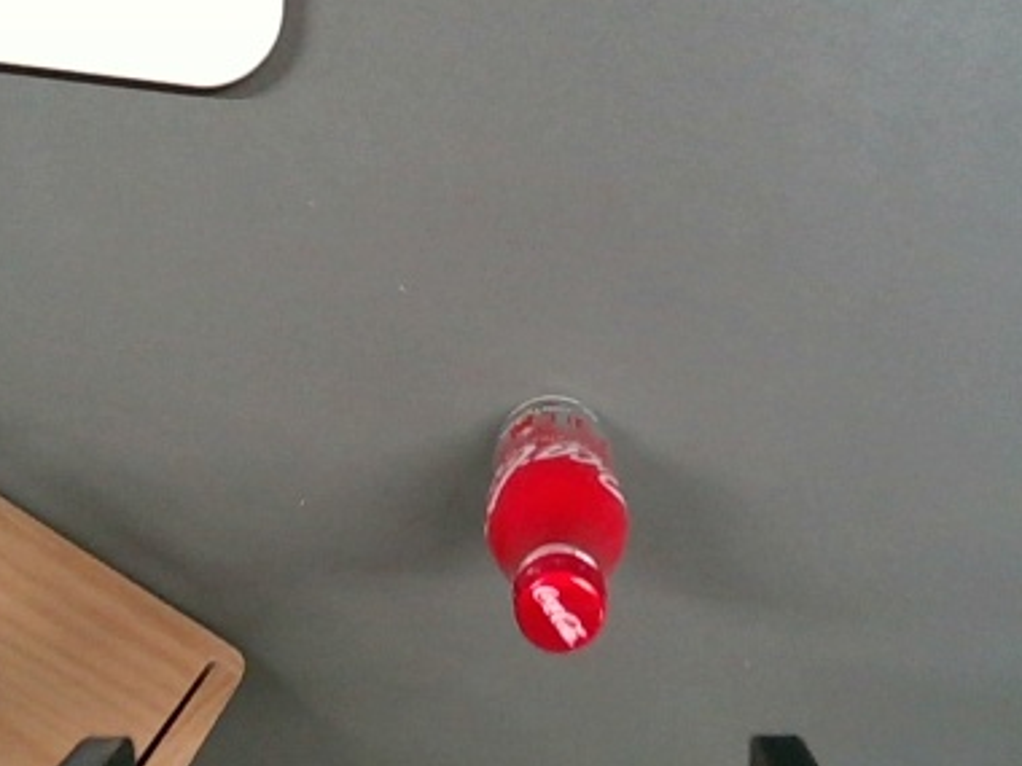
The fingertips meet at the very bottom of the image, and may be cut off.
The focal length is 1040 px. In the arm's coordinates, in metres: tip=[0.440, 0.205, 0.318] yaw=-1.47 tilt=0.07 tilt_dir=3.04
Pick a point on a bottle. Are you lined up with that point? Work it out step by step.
Bottle: at (552, 509)
Spot straight below the gripper: (488, 376)
Error right in the image ≈ 0.025 m
Error up in the image ≈ -0.021 m
Image right, in the arm's axes = (cos(yaw), sin(yaw)) = (cos(-1.47), sin(-1.47)) = (0.101, -0.995)
Image up, in the arm's axes = (-sin(yaw), cos(yaw)) = (0.995, 0.101)
Move = error right × image right + error up × image up = 0.025 × (0.101, -0.995) + (-0.021) × (0.995, 0.101) = (-0.018, -0.027) m
Goal = tip + move = (0.440, 0.205) + (-0.018, -0.027) = (0.422, 0.178) m
Distance to move = √((-0.018)² + (-0.027)²) = 0.032 m
Lined up (within 0.02 m)? 0.032 ≥ 0.02, so no
